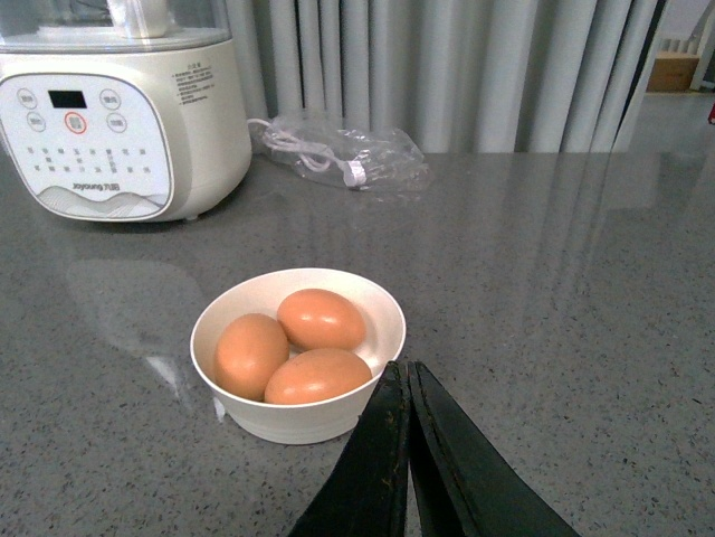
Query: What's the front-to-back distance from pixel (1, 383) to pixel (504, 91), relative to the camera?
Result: approx. 35.2cm
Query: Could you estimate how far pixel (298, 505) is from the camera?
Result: approx. 21.0cm
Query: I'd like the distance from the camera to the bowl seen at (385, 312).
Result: approx. 27.2cm
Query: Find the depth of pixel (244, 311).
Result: approx. 28.2cm
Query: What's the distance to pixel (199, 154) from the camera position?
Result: approx. 42.3cm
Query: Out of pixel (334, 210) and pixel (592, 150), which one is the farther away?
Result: pixel (592, 150)
